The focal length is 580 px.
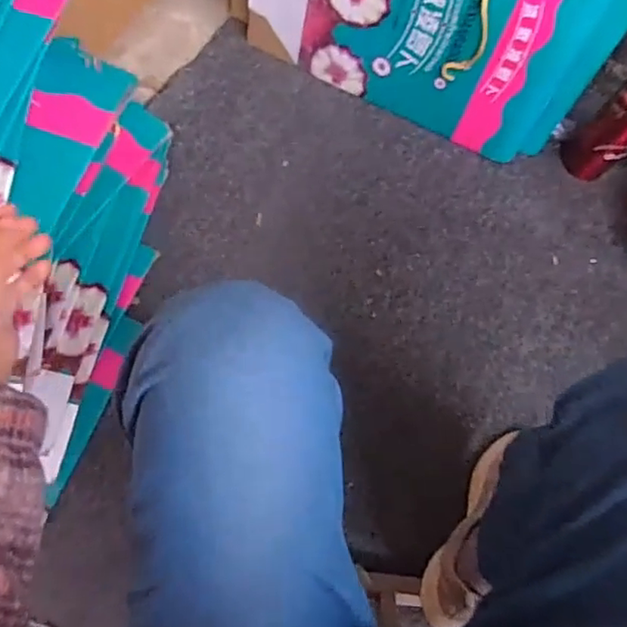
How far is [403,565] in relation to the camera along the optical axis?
721 millimetres

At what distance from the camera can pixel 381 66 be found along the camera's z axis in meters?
0.832

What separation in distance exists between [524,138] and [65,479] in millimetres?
771

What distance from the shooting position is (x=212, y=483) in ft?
0.988

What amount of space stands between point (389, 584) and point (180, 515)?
0.487m

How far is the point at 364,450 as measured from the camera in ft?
2.530

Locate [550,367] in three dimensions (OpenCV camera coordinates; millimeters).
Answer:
(322, 72, 798)

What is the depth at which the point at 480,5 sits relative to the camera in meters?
0.696

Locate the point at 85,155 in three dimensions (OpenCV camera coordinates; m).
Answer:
(-0.258, -0.180, 0.649)

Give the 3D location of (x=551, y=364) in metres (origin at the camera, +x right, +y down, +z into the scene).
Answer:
(0.325, 0.068, 0.800)

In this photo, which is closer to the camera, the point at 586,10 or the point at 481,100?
the point at 586,10

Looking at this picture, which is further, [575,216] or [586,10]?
[575,216]

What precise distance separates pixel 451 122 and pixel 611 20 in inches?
9.78

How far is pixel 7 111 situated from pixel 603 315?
2.633 ft

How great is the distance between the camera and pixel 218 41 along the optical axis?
91.4 centimetres

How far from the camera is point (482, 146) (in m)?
0.866

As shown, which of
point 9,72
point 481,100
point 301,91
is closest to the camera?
point 9,72

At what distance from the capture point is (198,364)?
292mm

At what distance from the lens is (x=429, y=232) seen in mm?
838

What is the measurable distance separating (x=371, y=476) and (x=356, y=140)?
48.5cm

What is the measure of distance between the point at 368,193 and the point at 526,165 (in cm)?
25.4

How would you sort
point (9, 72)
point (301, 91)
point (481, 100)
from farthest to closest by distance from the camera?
point (301, 91) > point (481, 100) > point (9, 72)
